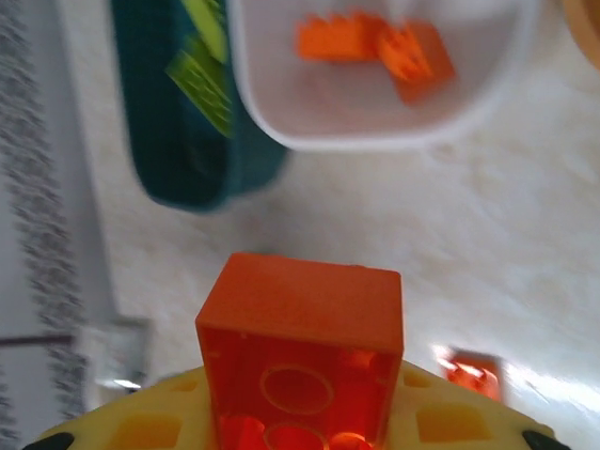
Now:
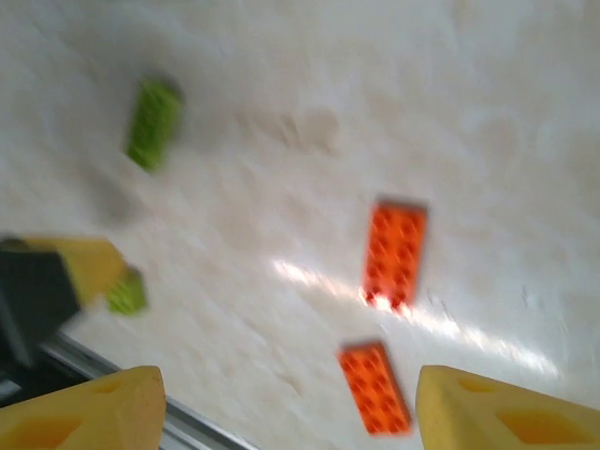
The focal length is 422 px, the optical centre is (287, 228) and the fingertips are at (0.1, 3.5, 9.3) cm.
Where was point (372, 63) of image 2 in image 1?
[415, 231]
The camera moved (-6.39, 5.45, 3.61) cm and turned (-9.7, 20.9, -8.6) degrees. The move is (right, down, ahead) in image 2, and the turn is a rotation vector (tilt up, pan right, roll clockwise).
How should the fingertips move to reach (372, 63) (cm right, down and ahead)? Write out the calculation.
Match in image 1: (415, 231)
Lens distortion: small
Without the rotation = (415, 231) rotated by (9.7, -20.9, 8.6) degrees = (262, 167)
Shift in x = 262 - 372 = -110 px
Pixels from centre = 262 - 287 = -25 px
Depth = (focal length · move right - pixels from centre · move ahead) / shift = (422 · (-6.39) - (-25) · 3.61) / (-110) = (-2696.58 - (-90.25)) / (-110) = -2606.33 / (-110) = 23.7 cm
Right of the camera = (x - centre x) · depth / focal length = (372 - 287) · 23.7 / 422 = 4.8 cm
Down from the camera = (y - centre y) · depth / focal length = (63 - 228) · 23.7 / 422 = -9.3 cm
Offset = (right, down, depth) - fingertips = (4.8, -9.3, 23.7) - (0.1, 3.5, 9.3) = (4.7, -12.8, 14.4) cm
Would the fingertips close on that exact spot? no
